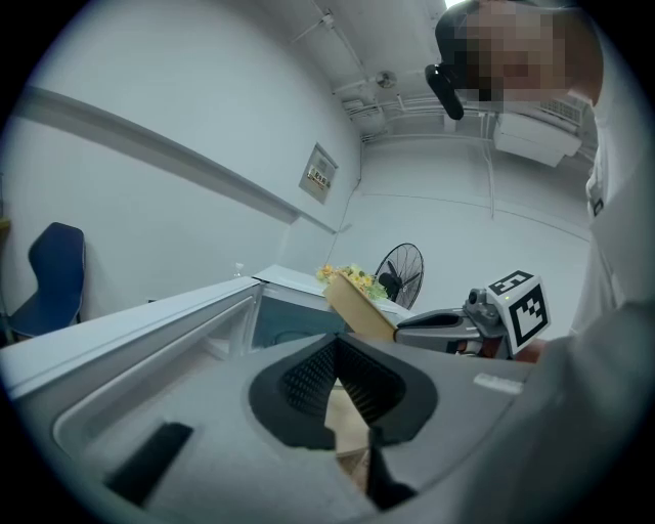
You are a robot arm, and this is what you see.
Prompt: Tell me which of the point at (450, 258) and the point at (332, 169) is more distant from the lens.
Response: Seen from the camera, of the point at (450, 258) and the point at (332, 169) the further one is the point at (332, 169).

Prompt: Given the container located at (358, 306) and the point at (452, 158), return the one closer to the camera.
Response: In this photo, of the container located at (358, 306) and the point at (452, 158), the one closer to the camera is the container located at (358, 306).

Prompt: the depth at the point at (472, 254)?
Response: The camera sees the point at (472, 254) at a depth of 1.24 m.

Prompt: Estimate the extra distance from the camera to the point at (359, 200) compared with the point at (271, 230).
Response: The depth of the point at (359, 200) exceeds that of the point at (271, 230) by 0.57 m.

